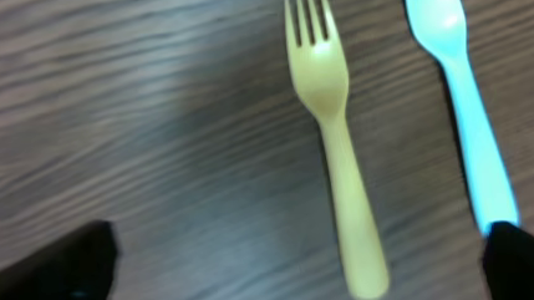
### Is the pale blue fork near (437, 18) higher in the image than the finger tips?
Yes.

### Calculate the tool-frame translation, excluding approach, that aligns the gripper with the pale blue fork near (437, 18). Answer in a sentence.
It's 6.4 cm right and 2.8 cm up.

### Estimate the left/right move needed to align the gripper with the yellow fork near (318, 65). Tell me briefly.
About 1.0 cm right.

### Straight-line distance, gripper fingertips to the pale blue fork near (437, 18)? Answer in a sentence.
I'd put it at 12.9 cm.

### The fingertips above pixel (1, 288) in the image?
Yes.

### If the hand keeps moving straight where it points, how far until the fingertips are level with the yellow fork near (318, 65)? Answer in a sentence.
That'd be 9.8 cm.

